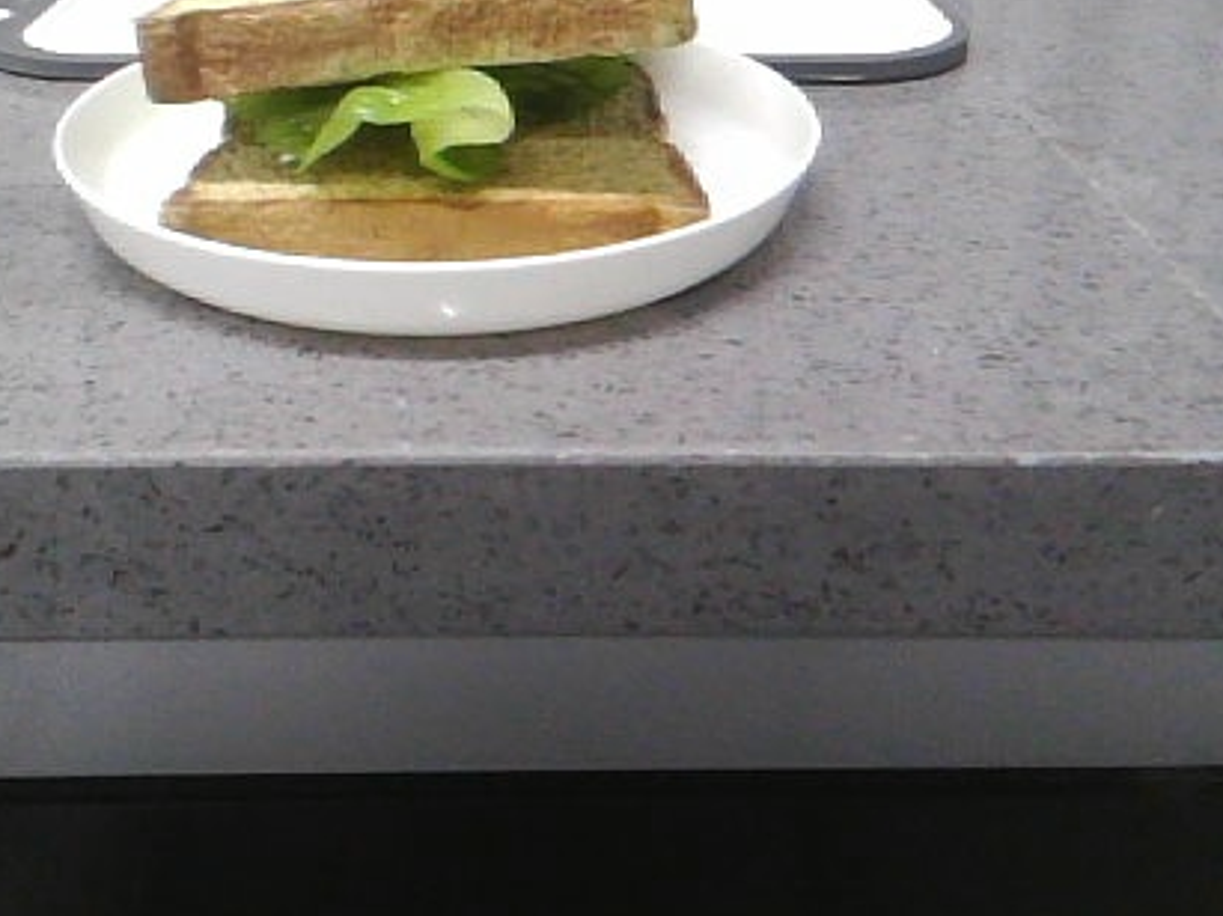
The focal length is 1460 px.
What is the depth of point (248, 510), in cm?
26.2
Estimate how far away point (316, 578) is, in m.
0.267
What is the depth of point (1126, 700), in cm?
30.6
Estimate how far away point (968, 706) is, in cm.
30.7
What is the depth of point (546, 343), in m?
0.294
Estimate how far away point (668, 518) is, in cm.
26.3
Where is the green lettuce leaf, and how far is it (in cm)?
(307, 123), 31.6 cm
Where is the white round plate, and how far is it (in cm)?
(120, 153), 37.1 cm
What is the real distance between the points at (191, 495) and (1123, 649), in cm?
19.1
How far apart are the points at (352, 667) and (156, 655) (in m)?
0.040
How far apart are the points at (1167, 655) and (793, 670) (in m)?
0.077
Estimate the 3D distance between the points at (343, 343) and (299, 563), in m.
0.046
